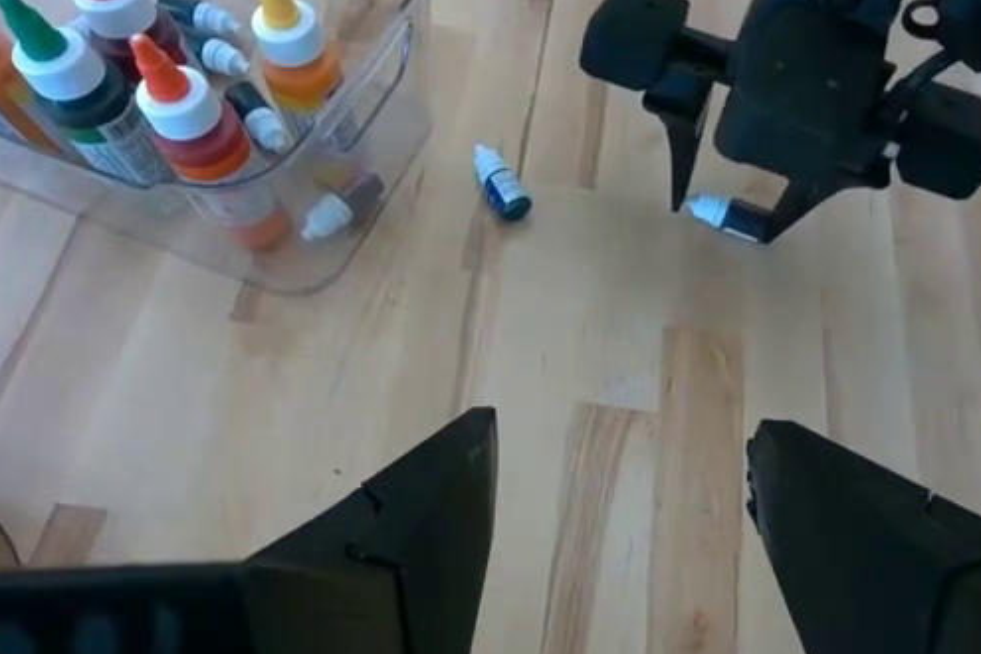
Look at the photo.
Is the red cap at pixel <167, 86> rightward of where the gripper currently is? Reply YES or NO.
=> NO
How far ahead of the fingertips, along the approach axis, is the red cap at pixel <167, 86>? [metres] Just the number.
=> 0.178
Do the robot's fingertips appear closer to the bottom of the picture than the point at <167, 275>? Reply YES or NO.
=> YES
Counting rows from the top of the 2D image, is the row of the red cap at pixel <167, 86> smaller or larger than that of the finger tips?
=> smaller
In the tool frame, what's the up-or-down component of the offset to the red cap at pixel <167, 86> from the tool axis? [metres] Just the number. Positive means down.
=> -0.060
